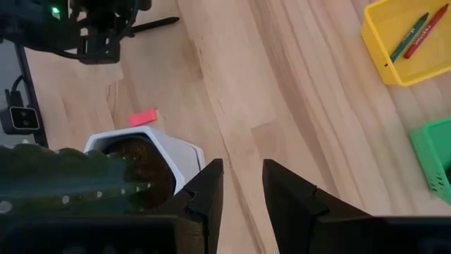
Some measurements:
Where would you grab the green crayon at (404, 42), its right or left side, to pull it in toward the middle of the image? left
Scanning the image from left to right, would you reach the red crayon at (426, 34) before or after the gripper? after
